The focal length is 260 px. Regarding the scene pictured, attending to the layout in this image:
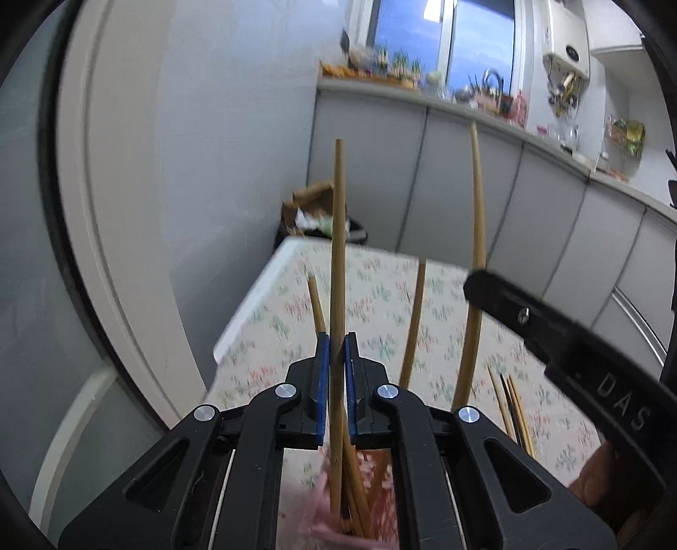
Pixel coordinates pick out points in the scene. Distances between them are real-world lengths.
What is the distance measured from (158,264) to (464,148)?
0.979 m

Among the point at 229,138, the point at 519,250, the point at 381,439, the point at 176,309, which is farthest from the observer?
the point at 519,250

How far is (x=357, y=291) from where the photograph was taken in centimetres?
47.6

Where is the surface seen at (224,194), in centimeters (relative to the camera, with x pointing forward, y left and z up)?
(45.5, 22.2, 15.9)

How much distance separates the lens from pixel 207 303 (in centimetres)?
47.2

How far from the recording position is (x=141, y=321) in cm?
14.9

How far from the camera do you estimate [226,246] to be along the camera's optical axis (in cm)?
51.0

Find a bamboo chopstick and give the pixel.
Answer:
[337,262]

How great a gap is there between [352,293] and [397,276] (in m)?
0.125

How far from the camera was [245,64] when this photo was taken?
0.351m

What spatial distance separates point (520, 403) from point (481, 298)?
33.3 centimetres

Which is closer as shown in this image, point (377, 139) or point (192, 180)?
point (192, 180)

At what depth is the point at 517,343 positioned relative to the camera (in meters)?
0.405

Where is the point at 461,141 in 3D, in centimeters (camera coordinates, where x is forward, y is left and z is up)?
(77.9, -44.6, 49.0)

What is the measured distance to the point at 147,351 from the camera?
15.6 cm

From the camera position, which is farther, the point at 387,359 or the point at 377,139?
the point at 377,139

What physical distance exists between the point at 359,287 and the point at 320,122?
2.268ft

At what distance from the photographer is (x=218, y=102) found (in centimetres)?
33.5
